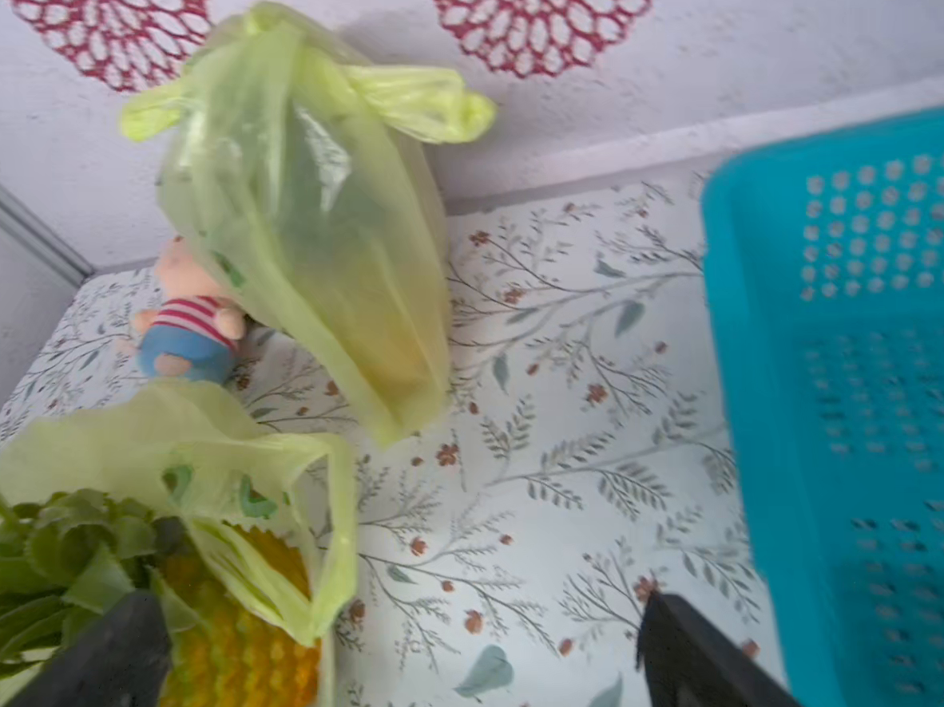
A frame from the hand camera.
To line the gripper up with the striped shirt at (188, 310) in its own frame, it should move 19.9cm left and 12.1cm down.
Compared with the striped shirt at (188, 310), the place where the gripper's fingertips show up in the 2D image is lower.
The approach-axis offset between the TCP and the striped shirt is 37.8cm.
